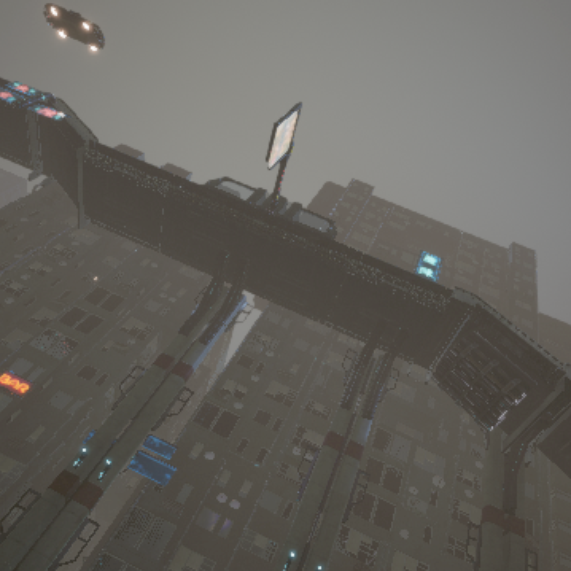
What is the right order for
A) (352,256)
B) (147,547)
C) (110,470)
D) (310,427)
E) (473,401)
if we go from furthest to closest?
(310,427), (352,256), (473,401), (147,547), (110,470)

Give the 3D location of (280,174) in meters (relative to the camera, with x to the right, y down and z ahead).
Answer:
(-0.39, -6.19, 31.07)

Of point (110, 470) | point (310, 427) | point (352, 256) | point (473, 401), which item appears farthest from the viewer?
point (310, 427)

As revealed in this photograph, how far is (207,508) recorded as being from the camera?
29.2 m

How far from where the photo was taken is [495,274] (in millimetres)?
61080

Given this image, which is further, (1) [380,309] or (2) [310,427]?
(2) [310,427]

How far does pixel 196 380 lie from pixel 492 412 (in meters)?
29.4

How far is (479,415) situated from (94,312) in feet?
90.2

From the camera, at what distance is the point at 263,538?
2860 cm

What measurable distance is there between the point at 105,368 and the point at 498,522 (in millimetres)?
27101

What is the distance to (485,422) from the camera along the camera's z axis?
27.7 meters

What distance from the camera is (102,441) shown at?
925 inches

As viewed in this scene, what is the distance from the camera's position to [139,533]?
2554 cm

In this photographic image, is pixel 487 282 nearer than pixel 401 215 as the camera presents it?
Yes

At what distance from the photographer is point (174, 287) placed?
45.0 meters

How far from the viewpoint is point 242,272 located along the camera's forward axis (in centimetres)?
3215

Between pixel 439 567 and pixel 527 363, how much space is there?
549 inches

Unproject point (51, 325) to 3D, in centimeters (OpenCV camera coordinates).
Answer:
(-1689, 300, 3571)

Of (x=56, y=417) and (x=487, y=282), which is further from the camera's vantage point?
(x=487, y=282)

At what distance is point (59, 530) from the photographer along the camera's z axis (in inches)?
772

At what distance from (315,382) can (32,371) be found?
20.3 meters

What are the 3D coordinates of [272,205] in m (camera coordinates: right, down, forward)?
(-0.89, -4.57, 32.22)

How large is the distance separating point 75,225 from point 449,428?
38105 mm
